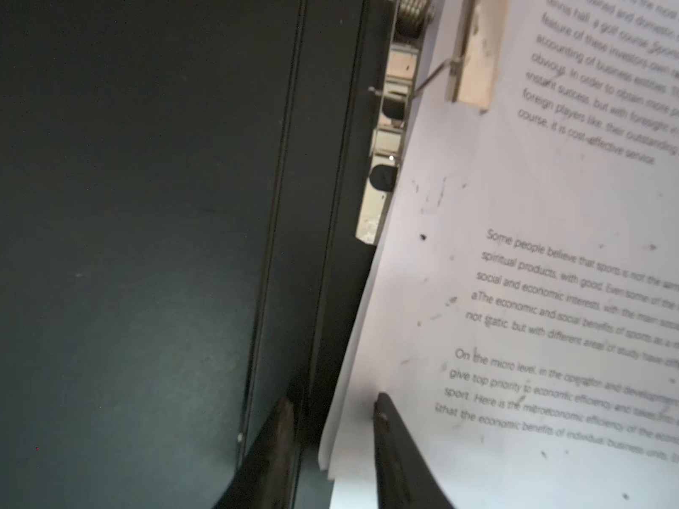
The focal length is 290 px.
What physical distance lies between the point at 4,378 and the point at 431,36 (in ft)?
0.567

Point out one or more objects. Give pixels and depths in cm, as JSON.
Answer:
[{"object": "files", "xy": [559, 264], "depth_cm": 10.3}]

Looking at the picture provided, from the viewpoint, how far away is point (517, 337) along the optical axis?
0.103m

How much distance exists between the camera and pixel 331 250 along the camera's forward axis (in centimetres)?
9.6

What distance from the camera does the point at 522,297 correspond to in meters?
0.102

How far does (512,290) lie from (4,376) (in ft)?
0.562

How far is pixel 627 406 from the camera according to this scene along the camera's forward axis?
0.110 meters

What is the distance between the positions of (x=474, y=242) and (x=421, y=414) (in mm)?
58

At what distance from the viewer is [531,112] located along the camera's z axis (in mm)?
98

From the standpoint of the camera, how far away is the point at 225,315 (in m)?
0.094

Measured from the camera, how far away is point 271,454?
0.068 metres

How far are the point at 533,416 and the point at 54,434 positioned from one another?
0.166 meters

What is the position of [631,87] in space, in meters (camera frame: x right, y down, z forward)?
(0.100, -0.054, 0.101)

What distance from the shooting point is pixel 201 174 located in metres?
0.090

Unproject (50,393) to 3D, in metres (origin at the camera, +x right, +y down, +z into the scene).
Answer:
(-0.095, 0.043, 0.091)
